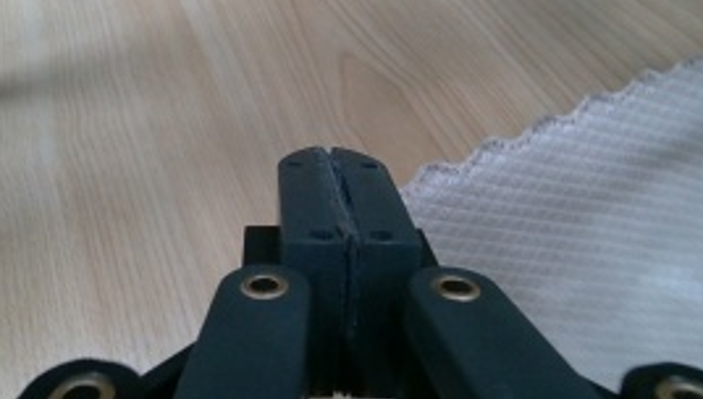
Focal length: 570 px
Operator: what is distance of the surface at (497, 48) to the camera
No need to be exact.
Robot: Approximately 21 cm.
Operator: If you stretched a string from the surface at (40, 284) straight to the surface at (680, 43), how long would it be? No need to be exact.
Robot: 23 cm
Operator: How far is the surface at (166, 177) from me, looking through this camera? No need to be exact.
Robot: I'd estimate 17 cm.
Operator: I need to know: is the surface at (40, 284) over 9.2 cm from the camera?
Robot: yep
